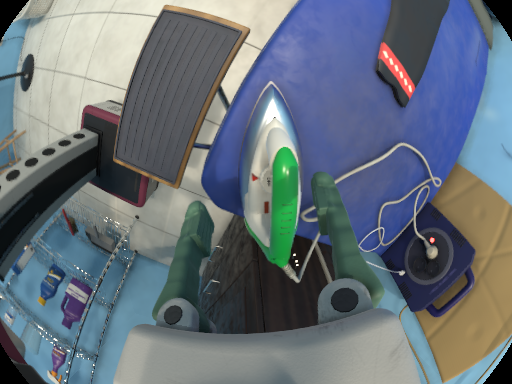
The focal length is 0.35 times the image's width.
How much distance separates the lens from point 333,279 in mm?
577

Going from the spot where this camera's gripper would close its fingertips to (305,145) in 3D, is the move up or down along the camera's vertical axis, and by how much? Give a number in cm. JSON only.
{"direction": "up", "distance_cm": 8.5}

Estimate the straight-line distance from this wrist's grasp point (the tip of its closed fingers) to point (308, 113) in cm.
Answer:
19.1

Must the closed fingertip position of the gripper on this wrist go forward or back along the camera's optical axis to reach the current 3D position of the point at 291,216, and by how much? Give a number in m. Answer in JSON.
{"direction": "forward", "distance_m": 0.052}

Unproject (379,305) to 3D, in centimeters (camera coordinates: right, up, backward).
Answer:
(43.7, -40.2, -43.7)

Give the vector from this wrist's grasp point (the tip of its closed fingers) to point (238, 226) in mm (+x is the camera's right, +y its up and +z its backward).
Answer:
(-80, -144, -646)

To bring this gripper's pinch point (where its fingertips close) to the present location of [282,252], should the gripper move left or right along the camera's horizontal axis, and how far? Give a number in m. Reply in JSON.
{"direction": "right", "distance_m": 0.032}

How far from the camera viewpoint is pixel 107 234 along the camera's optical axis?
110.1 cm

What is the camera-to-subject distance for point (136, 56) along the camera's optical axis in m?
0.544

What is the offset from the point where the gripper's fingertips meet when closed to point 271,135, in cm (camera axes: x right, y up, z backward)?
(1.5, 7.4, -6.2)

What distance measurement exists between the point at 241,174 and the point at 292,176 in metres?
0.118

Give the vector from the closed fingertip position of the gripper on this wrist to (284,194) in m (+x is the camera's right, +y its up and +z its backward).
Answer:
(0.026, 0.006, -0.040)

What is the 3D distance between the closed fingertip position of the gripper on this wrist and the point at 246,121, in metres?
0.165

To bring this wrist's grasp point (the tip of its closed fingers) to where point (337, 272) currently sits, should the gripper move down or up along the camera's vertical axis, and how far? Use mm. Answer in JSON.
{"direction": "down", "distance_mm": 23}

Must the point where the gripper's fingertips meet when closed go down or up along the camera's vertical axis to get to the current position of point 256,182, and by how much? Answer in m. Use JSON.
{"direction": "up", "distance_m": 0.022}

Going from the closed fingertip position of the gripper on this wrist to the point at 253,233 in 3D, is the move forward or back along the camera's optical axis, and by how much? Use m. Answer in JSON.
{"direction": "forward", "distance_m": 0.157}

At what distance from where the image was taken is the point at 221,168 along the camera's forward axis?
291 millimetres

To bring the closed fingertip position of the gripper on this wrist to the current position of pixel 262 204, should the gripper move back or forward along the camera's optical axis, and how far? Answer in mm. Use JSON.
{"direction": "forward", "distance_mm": 128}

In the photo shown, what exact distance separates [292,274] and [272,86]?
0.275 meters
